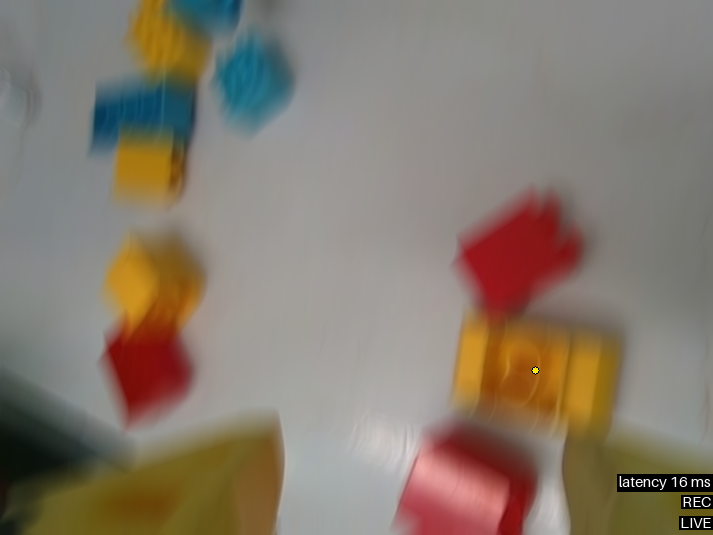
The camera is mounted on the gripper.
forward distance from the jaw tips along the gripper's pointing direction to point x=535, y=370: 8.7 cm
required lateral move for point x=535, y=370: right
